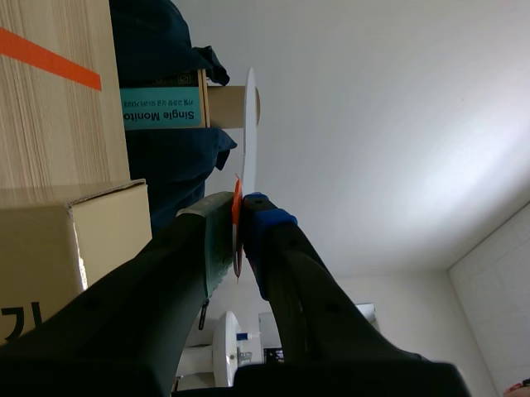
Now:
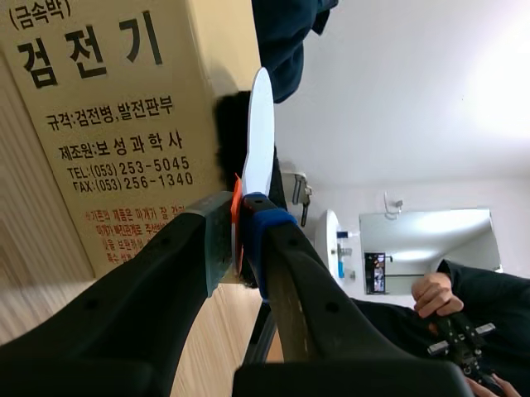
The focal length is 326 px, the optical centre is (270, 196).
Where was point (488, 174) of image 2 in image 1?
[369, 272]
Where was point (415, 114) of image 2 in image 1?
[306, 222]
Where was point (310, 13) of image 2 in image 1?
[211, 161]
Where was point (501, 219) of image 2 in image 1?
[384, 313]
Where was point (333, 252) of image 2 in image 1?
[232, 357]
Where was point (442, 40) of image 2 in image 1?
[324, 166]
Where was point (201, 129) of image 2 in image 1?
out of view
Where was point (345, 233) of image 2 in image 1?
[245, 335]
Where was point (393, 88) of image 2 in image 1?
[286, 200]
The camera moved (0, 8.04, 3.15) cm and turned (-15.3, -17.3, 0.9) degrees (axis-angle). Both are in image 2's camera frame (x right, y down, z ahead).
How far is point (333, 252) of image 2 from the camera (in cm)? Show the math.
Same point in image 1: (232, 357)
Lens distortion: small
Without the rotation = (232, 357) rotated by (15.3, 17.3, -0.9) degrees = (333, 260)
Shift in y = 260 − 252 = 8 px, too small to triangulate
Depth by eye ≈ 232.1 cm
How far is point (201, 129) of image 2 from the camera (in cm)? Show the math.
Same point in image 1: out of view, so can't triangulate
Depth by eye ≈ 14.1 cm
